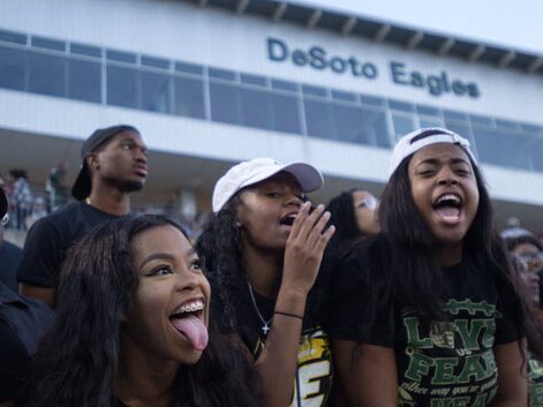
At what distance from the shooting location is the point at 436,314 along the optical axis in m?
2.94

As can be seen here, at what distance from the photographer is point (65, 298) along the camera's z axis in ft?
8.67

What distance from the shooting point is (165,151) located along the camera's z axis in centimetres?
2090

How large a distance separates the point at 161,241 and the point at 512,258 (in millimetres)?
1684

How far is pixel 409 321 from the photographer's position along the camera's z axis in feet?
9.78

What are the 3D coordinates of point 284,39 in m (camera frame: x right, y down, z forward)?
(0.43, -5.61, 24.66)

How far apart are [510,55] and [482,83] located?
1.60 m

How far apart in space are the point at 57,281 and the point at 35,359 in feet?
4.56

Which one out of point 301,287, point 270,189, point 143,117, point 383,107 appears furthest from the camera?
point 383,107

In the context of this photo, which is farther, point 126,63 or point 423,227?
point 126,63

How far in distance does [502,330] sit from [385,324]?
0.61 metres

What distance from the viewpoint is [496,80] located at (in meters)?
27.7

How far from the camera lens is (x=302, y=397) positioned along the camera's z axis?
2965 millimetres

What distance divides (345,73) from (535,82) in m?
8.50

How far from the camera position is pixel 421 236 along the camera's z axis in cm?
310

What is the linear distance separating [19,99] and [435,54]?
1557 cm

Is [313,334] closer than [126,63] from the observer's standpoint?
Yes

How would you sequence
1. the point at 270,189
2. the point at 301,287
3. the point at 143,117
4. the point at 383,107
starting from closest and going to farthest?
the point at 301,287
the point at 270,189
the point at 143,117
the point at 383,107

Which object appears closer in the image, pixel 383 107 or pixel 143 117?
pixel 143 117

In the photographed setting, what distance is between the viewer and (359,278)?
307 centimetres

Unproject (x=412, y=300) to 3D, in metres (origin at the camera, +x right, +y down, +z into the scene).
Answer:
(0.58, 0.40, 2.96)

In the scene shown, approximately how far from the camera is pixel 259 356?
2854 mm

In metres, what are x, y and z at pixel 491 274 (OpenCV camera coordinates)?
(0.99, 0.32, 3.24)
